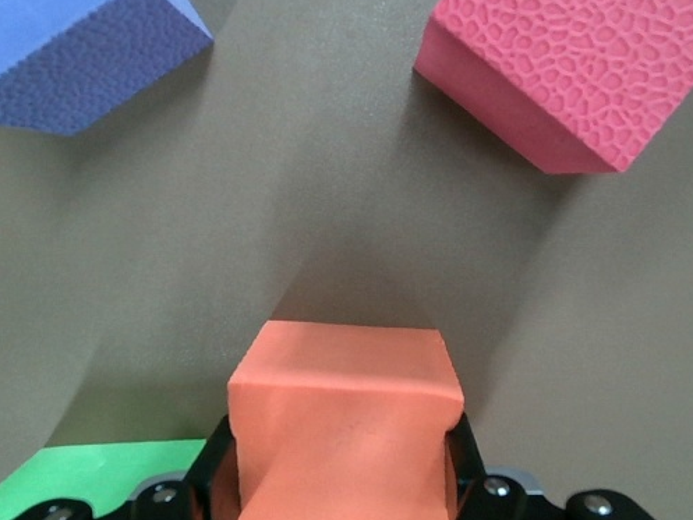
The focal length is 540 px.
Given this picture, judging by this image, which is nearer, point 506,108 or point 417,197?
point 506,108

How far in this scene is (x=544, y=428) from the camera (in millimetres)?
199

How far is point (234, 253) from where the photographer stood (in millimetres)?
195

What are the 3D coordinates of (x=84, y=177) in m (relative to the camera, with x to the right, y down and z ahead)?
(-0.091, -0.029, 0.192)

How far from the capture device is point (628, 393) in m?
0.195

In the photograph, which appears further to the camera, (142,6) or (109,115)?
(109,115)

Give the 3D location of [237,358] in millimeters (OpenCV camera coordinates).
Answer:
(-39, 36, 201)

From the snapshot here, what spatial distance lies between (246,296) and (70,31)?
0.100 meters

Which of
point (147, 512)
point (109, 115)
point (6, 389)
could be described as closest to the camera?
point (147, 512)

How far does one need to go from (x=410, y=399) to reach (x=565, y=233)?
0.296 feet

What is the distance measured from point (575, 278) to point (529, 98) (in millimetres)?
88

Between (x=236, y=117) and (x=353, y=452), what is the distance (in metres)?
0.116

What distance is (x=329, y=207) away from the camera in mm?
190

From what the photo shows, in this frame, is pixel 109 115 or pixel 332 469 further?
pixel 109 115

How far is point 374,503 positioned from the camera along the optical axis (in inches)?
5.65

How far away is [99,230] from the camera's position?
19.5 centimetres

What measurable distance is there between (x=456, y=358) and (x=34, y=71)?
0.156 meters

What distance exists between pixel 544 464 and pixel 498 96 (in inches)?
5.49

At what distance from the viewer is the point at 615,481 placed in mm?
201

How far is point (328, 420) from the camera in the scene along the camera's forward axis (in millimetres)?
141

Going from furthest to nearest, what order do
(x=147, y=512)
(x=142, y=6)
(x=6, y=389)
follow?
(x=6, y=389), (x=142, y=6), (x=147, y=512)

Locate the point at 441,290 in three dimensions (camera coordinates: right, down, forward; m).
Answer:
(0.034, 0.011, 0.193)

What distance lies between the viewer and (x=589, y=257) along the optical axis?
0.618 feet
